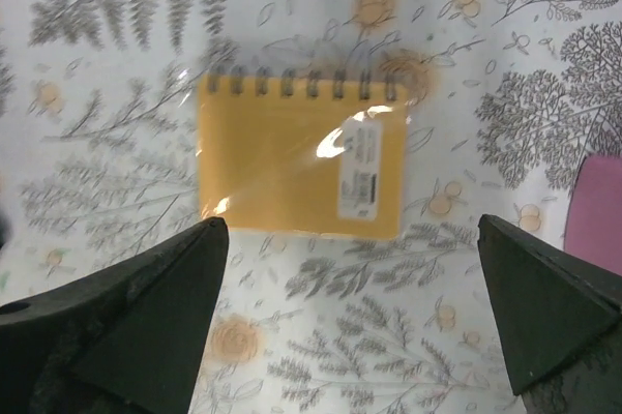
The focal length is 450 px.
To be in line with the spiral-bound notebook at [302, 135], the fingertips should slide 2.5 cm left.
